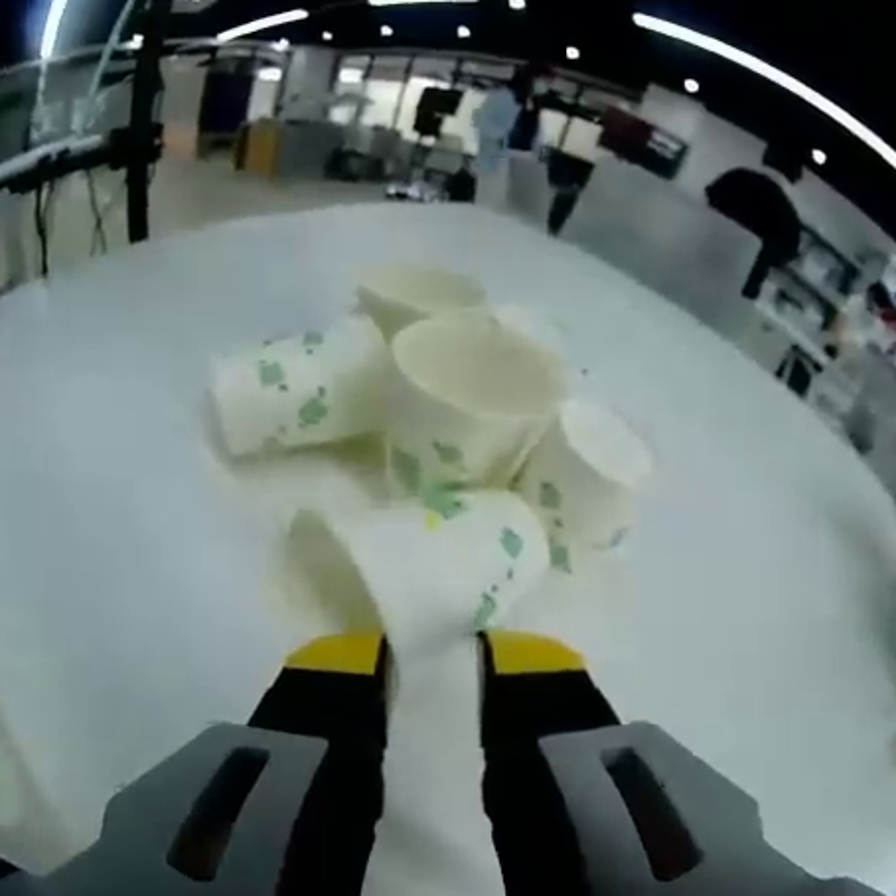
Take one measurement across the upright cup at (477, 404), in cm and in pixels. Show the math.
Physical size ≈ 6.8 cm
Opposite edges: (389, 404), (557, 404)
Size in pixels = 557 − 389 = 168 px
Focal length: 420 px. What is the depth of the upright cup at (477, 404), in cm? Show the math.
Depth = focal length × physical size / size in pixels = 420 × 6.8 / 168 = 17.0 cm
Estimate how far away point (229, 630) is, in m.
0.14
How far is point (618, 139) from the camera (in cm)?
194.1
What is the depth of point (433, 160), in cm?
404.3
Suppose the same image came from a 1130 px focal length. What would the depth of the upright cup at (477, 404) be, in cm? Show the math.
Depth = focal length × physical size / size in pixels = 1130 × 6.8 / 168 = 45.7 cm
